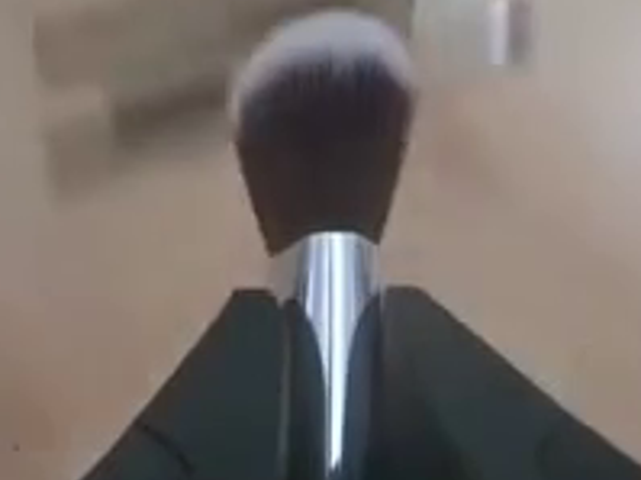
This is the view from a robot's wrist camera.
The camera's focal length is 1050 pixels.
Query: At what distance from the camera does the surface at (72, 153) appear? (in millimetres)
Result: Depth: 277 mm.
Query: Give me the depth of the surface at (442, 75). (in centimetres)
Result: It's about 29 cm away.
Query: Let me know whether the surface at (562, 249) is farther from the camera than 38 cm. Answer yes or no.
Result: No
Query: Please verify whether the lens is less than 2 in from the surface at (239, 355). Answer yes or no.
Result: No
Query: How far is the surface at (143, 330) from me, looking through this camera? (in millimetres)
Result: Around 232 mm.
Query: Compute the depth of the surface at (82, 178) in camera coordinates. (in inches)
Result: About 11 in from the camera.
